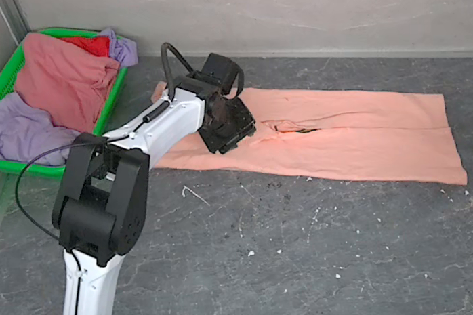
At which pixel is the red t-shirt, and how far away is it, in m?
(100, 45), 1.077 m
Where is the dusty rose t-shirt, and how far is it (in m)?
(70, 83), 1.070 m
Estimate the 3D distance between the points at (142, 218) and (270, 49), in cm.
73.7
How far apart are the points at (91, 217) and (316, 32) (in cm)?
77.9
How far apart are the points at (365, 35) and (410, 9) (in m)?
0.121
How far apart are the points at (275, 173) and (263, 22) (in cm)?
38.6
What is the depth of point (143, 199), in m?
0.588
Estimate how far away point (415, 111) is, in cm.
111.6
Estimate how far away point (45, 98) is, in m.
1.061
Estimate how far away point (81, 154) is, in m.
0.571
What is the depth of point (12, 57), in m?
1.104
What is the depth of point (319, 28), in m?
1.205
